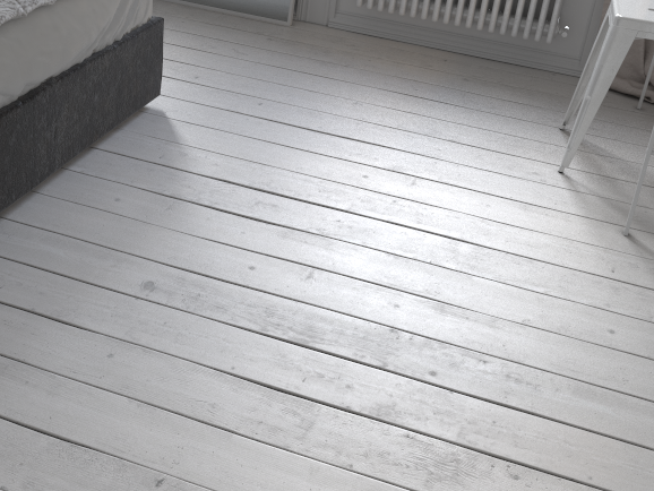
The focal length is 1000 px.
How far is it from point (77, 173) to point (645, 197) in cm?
180

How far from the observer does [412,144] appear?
11.3 feet

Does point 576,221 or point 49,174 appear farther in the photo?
point 576,221

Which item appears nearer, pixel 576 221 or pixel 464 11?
pixel 576 221

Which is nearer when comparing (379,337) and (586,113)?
(379,337)

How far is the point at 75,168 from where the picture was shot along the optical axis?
9.81 ft

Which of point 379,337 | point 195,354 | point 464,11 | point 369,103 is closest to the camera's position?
point 195,354

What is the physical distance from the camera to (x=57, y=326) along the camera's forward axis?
229 centimetres

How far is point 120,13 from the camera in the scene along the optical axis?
3.00 m

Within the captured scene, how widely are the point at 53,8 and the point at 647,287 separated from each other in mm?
1782

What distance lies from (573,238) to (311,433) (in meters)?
1.24

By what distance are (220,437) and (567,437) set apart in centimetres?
74

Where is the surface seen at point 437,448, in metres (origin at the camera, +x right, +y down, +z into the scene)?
(0.23, 0.42, 2.10)

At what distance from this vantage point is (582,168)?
3.44m

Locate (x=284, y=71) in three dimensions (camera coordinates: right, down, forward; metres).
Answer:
(-0.17, -0.68, 3.92)

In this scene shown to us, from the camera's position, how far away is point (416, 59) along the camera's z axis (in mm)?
4228

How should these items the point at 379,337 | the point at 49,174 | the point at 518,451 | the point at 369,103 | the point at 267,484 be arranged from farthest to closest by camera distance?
the point at 369,103 → the point at 49,174 → the point at 379,337 → the point at 518,451 → the point at 267,484

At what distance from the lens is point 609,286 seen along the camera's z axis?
109 inches

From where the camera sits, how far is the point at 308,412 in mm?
2149

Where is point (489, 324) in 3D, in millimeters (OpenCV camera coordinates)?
(400, 194, 2533)

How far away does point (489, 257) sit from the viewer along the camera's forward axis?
9.28 feet

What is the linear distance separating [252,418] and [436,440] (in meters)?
0.38

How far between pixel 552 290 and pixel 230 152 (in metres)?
1.12
